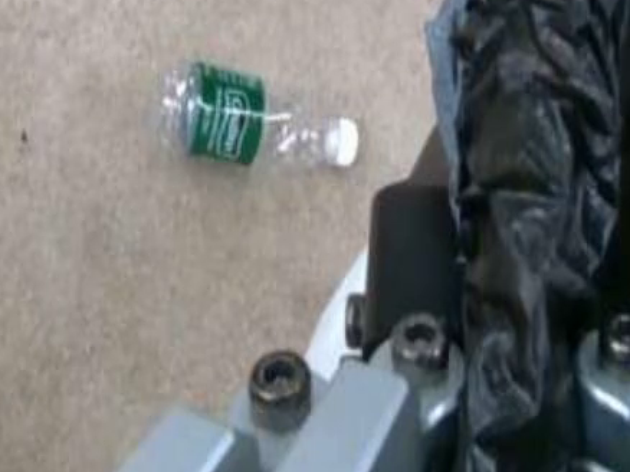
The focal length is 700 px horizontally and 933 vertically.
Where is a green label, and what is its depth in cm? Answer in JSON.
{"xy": [229, 121], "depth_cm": 55.1}
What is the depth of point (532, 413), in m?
0.092
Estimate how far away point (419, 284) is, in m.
0.113
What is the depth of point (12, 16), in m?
0.574
